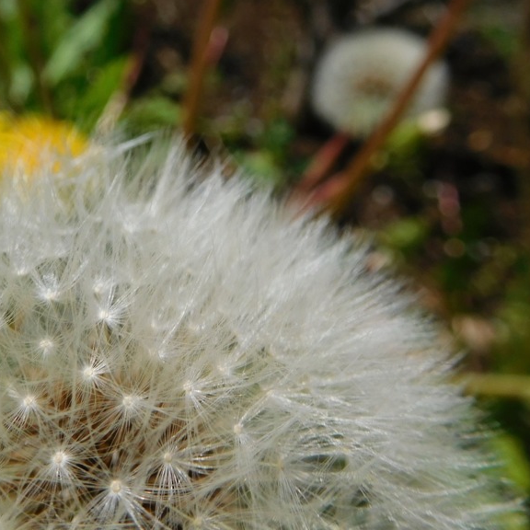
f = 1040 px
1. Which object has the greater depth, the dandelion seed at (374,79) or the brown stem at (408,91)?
The dandelion seed is the farther one.
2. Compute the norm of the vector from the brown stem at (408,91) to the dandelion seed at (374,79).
Looks like 3.1 in.
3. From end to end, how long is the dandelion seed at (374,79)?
Estimated 1.6 in.
